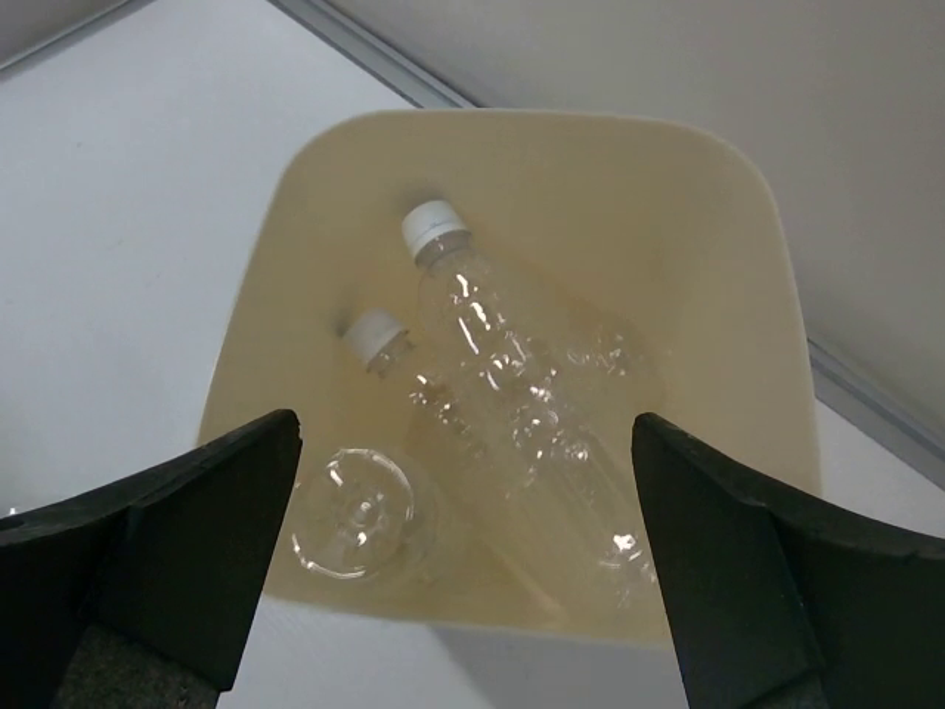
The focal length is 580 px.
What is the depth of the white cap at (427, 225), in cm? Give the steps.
Physical span ~ 2.9 cm
Edge pixels: (403, 237), (455, 212)
Apparent span = sqrt((455 - 403)**2 + (237 - 212)**2) = 58 px
Distance = focal length * physical span / apparent span = 580 * 2.9 / 58 = 29.0 cm
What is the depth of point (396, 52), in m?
0.669
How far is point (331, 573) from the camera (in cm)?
19.7
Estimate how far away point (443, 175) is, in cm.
27.1
